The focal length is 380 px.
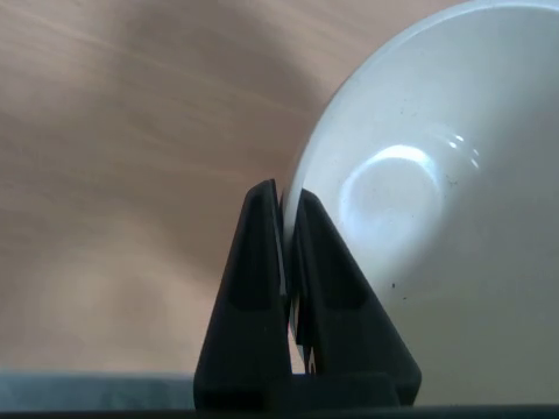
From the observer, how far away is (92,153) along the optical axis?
6.29 inches

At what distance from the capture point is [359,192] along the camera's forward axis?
170 mm

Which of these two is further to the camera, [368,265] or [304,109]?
[304,109]

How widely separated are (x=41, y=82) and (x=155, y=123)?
0.168 feet

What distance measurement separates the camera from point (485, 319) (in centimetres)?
16.8

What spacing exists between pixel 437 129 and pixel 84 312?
0.163 meters

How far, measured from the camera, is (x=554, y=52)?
0.442 ft

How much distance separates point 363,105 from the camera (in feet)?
0.470

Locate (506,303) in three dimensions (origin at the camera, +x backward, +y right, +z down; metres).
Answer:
(-0.168, 0.098, 0.041)

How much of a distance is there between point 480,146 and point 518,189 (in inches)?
0.99

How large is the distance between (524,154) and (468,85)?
0.140 feet

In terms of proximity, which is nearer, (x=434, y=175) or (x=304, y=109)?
(x=434, y=175)

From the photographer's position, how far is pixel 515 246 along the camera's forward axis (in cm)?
17.3

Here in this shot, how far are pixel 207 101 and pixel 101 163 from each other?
2.69 inches

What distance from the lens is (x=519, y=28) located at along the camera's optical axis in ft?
0.418

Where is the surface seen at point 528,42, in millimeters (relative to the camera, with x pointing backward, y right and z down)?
(-133, 84, -57)

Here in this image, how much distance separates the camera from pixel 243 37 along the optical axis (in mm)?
231

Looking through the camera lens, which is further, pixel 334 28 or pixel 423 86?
pixel 334 28

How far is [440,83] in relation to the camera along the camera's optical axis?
5.84 inches

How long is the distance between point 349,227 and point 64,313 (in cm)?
12.1

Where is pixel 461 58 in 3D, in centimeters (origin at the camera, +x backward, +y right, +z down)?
(-13.9, 6.5, -5.4)
